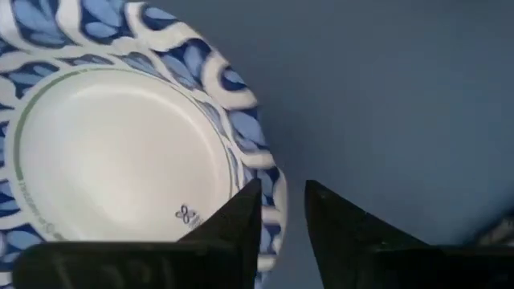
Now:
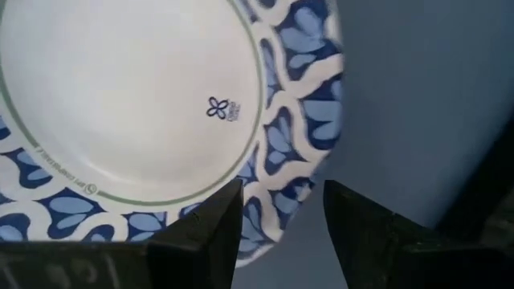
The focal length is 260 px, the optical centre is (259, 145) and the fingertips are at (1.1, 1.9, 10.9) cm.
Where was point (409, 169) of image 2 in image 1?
out of view
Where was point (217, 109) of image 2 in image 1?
[184, 215]
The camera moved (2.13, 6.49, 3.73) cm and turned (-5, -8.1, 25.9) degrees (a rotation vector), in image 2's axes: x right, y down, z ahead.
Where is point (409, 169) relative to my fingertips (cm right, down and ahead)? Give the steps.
Same point in image 1: out of view, so can't triangulate
Depth ≈ 16.1 cm
Right of the camera = (x - centre x) × depth / focal length = (409 - 259) × 16.1 / 260 = 9.3 cm
Down from the camera = (y - centre y) × depth / focal length = (169 - 145) × 16.1 / 260 = 1.5 cm
From the fingertips = (right, down, depth) - fingertips = (9.3, 1.5, 16.1) - (1.1, 1.9, 10.9) = (8.2, -0.4, 5.2) cm
Between the fingers? no
